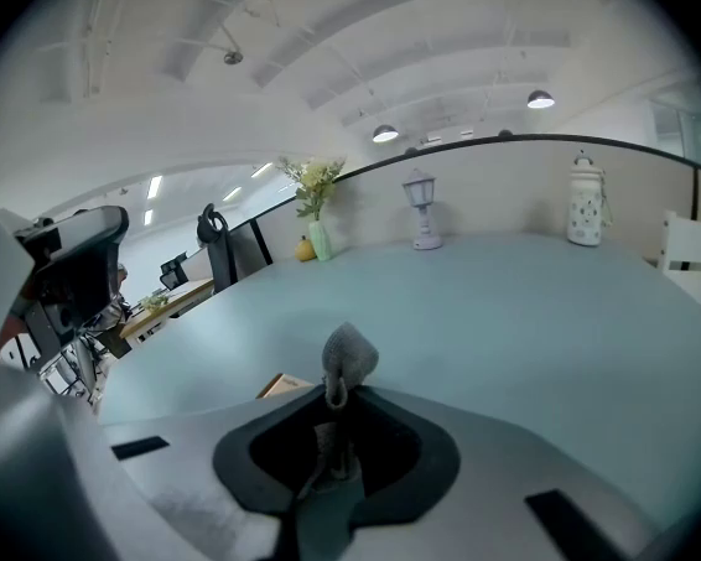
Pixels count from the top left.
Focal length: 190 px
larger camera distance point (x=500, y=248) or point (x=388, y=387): point (x=500, y=248)
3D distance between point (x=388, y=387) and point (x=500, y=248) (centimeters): 37.6
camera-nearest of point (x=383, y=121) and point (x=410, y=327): point (x=410, y=327)
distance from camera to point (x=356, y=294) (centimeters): 31.4
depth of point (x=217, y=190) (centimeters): 369.0
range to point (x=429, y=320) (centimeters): 20.1
